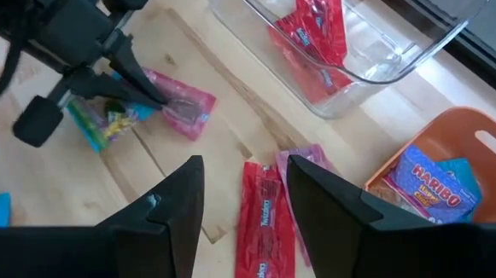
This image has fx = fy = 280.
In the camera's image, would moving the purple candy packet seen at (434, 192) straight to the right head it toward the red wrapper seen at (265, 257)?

no

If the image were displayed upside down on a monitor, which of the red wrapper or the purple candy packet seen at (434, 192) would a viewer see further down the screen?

the purple candy packet

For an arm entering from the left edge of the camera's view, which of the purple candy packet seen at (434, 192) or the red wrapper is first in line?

the red wrapper

